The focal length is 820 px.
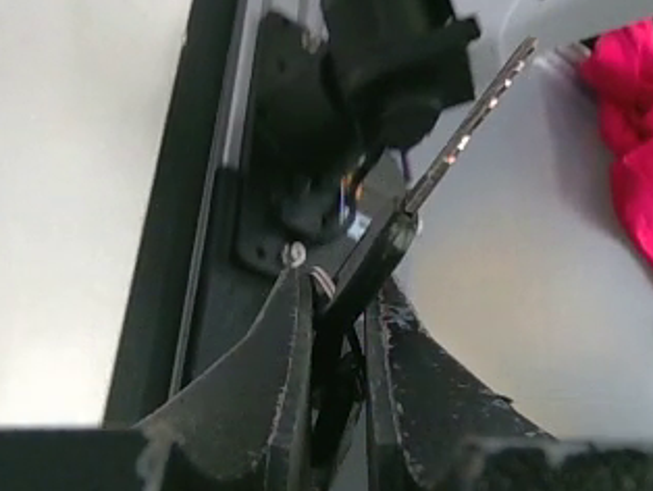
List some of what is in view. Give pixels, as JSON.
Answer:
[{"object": "slim silver key", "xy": [462, 130]}]

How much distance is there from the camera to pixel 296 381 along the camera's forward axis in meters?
0.094

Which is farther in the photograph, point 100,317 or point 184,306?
point 184,306

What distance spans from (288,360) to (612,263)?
67.1cm

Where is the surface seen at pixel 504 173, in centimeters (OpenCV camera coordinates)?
(14.5, -5.9, 66.0)

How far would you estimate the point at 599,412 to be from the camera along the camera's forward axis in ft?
2.012

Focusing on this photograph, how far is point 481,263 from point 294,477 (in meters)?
0.528

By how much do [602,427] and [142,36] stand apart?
0.426 m

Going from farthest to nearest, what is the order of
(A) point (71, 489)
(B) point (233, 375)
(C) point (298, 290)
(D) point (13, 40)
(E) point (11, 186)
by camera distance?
(D) point (13, 40)
(E) point (11, 186)
(C) point (298, 290)
(B) point (233, 375)
(A) point (71, 489)

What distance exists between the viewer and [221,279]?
43.2 centimetres

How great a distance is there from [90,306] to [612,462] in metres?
0.368

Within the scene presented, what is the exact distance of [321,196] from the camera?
1.611 ft

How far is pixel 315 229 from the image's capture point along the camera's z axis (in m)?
0.480

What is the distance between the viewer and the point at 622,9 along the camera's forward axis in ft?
1.267

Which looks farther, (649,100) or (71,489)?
(649,100)

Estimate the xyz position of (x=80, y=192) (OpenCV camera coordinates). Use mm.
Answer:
(-120, -26, 400)

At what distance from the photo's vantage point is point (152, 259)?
415mm

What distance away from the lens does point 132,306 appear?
1.303 ft
